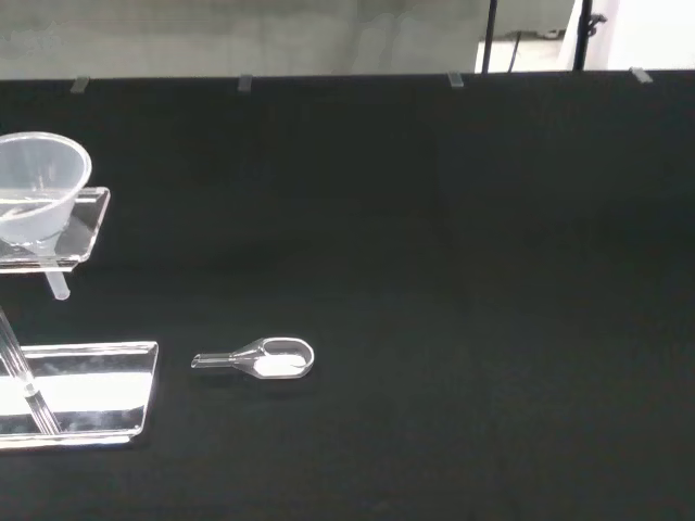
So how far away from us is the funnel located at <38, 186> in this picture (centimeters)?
Around 44.9 cm.

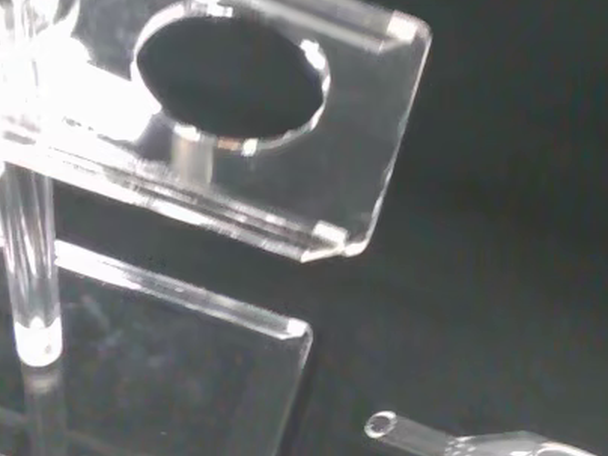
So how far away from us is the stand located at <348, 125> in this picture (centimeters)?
Around 21.6 cm.

